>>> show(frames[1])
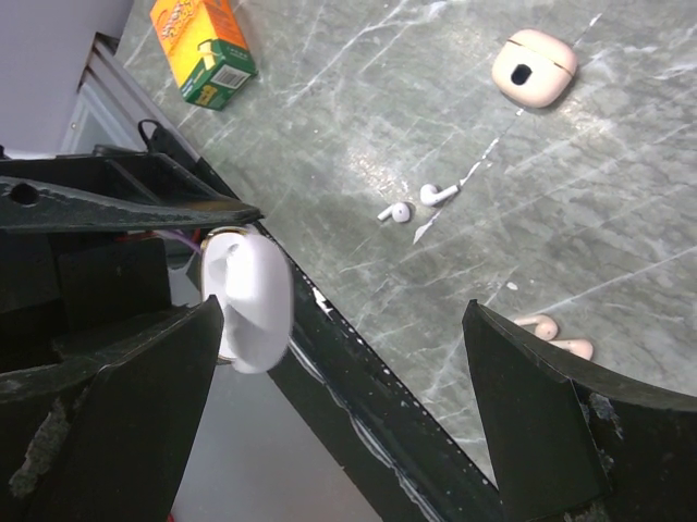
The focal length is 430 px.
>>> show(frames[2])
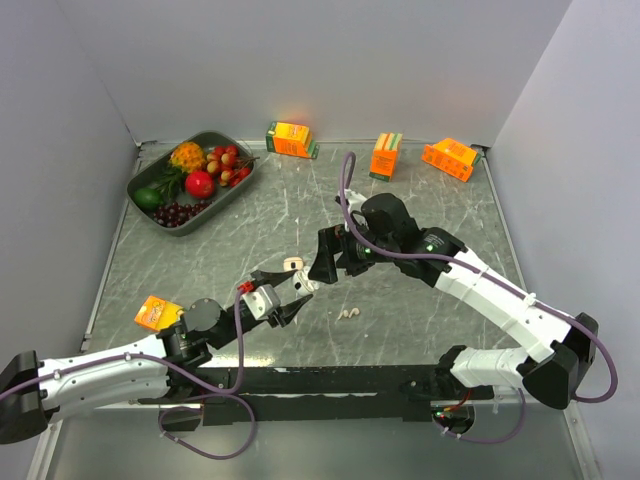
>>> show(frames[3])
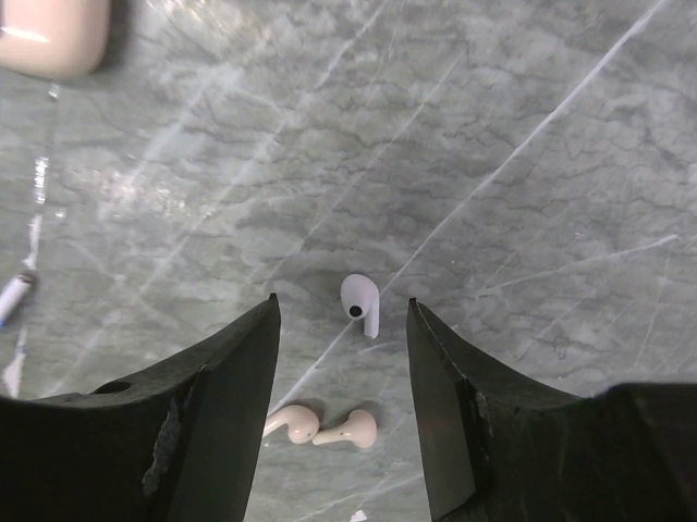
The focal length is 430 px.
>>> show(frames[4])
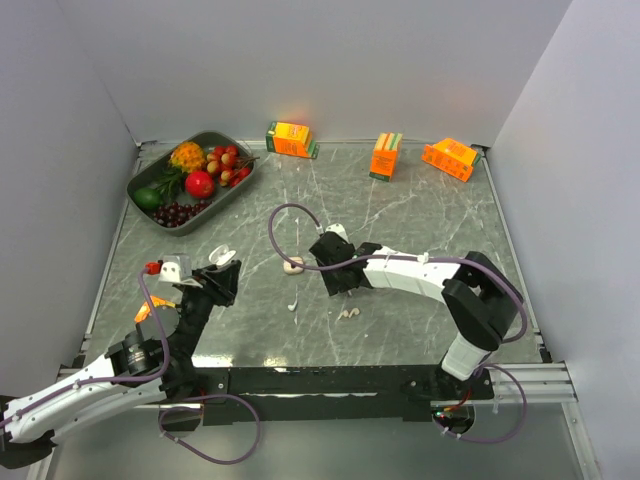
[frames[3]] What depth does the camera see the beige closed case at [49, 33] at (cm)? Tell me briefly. Estimated at 12.3 centimeters.
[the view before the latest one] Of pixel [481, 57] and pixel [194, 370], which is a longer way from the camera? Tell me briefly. Pixel [481, 57] is the farther one.
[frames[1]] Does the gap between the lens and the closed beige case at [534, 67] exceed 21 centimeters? Yes
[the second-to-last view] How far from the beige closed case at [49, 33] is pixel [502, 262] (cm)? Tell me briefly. Around 17.9 centimeters, point to point.
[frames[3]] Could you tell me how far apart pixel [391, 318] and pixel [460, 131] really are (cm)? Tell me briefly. Roughly 8.4 centimeters.
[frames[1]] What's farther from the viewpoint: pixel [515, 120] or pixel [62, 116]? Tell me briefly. Pixel [62, 116] is deeper.
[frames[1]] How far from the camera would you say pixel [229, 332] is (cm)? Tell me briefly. Pixel [229, 332] sits about 15.6 centimeters away.
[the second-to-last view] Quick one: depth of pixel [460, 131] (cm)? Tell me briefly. Roughly 16.6 centimeters from the viewpoint.
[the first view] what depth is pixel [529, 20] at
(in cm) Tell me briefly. 31.5 centimeters from the camera.
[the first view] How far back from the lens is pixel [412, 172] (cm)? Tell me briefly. 37.1 centimeters.
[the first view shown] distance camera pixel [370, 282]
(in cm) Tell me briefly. It's roughly 40.1 centimeters from the lens.
